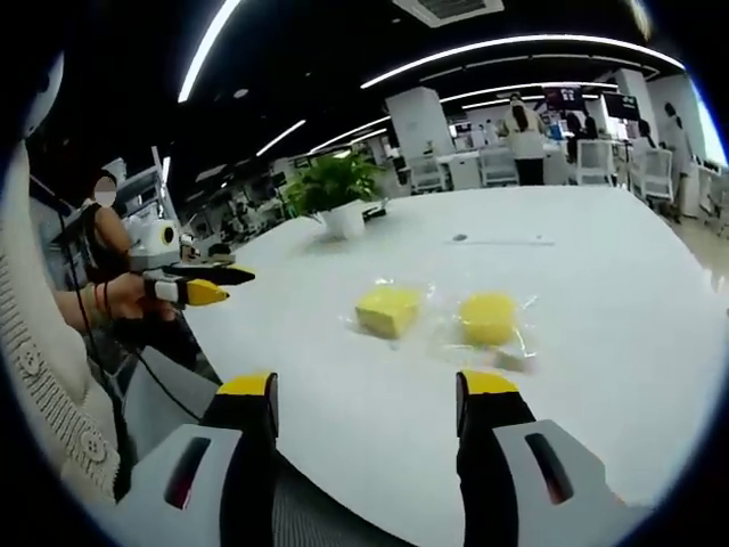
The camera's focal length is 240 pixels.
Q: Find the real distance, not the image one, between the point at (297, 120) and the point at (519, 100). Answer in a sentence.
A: As the crow flies, the point at (297, 120) to the point at (519, 100) is 4.34 m.
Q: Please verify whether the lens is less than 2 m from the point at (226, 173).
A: No
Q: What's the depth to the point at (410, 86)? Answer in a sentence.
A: The distance from the camera to the point at (410, 86) is 4.02 m.
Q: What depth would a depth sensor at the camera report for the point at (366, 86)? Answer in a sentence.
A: From the viewpoint of this photo, the point at (366, 86) is 3.64 m away.
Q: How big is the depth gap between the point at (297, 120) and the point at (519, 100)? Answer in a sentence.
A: Measured from the camera, the point at (297, 120) sits behind the point at (519, 100) by 2.57 m.
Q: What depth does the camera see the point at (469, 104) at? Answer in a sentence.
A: Judging by eye, the point at (469, 104) is 4.38 m from the camera.
